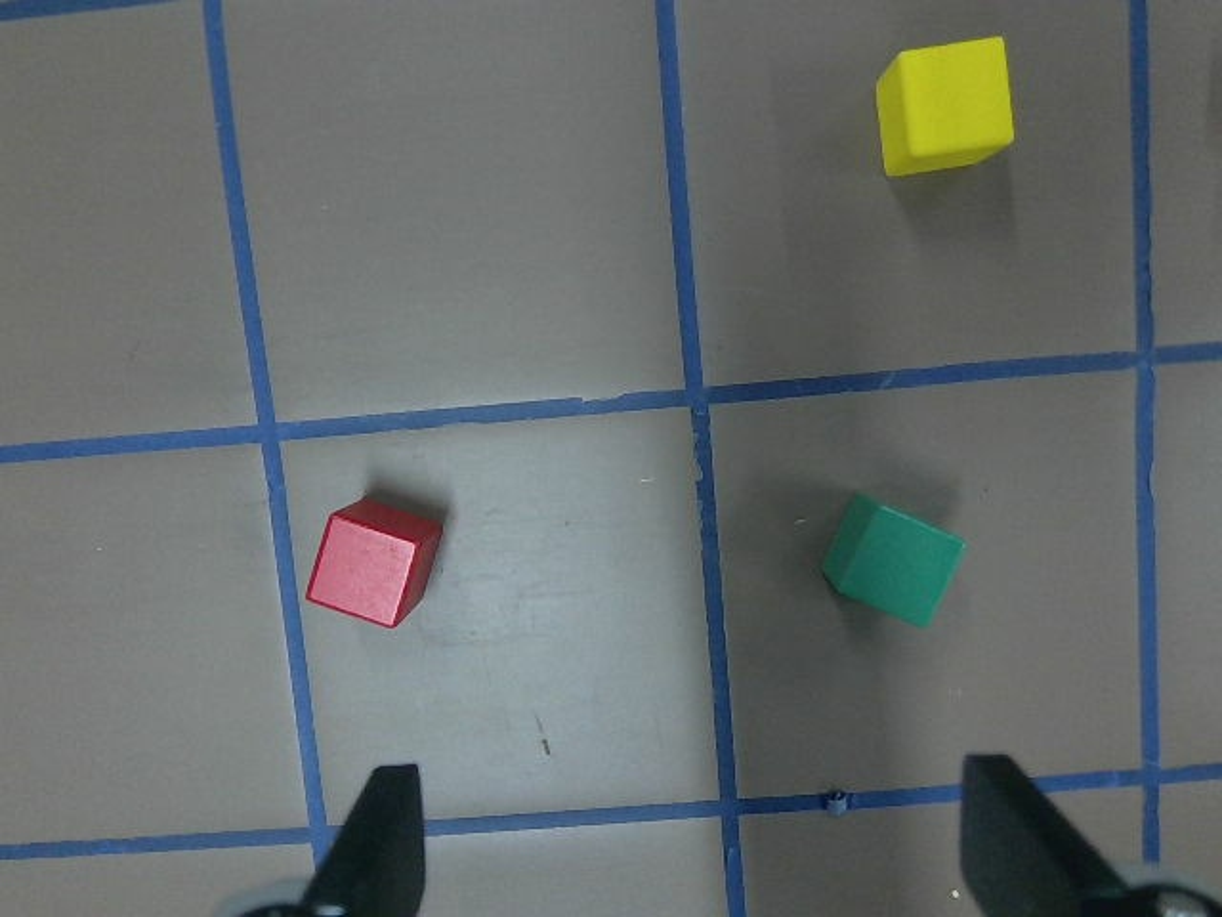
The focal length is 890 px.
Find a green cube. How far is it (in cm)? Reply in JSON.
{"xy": [888, 562], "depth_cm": 44.4}
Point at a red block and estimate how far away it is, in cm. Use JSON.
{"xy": [379, 549], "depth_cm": 45.0}
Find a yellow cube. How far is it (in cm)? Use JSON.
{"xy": [944, 96], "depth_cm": 41.3}
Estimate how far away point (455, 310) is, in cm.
47.4
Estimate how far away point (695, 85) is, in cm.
45.0
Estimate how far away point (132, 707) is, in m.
0.516
